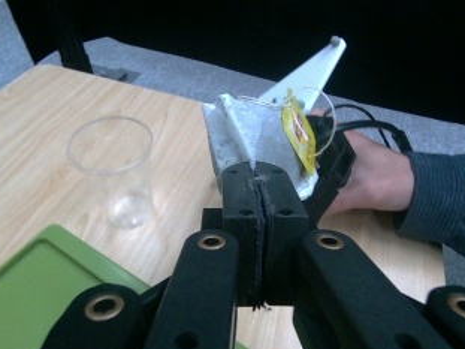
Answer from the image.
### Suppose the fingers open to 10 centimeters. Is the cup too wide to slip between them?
No.

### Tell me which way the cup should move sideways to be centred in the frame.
Right.

